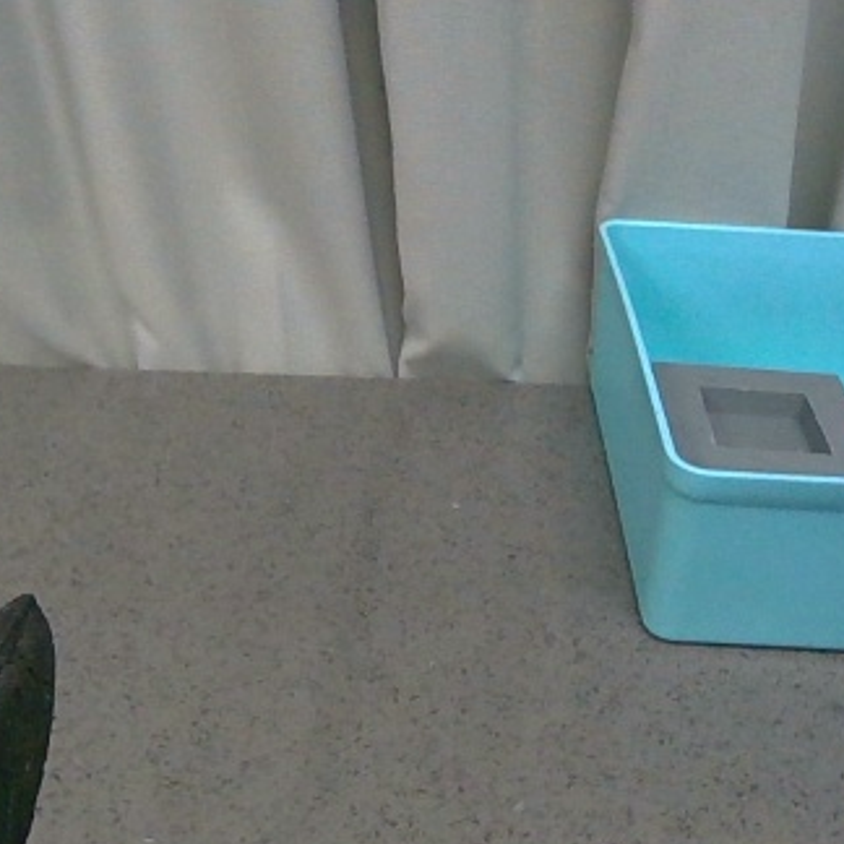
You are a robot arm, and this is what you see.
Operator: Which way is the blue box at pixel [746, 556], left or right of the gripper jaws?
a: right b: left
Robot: a
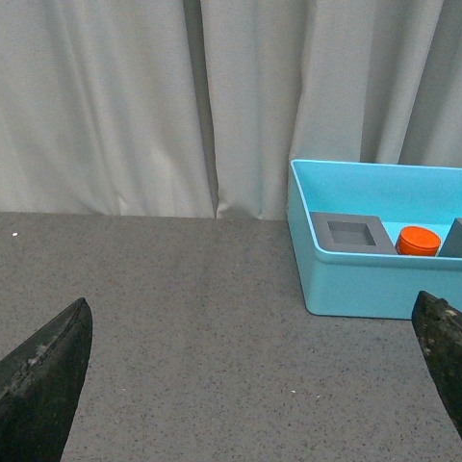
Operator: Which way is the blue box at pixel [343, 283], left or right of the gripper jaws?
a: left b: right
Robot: b
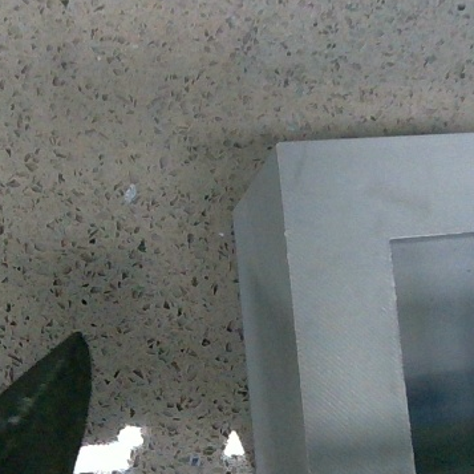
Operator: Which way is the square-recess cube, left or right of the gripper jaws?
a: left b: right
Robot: b
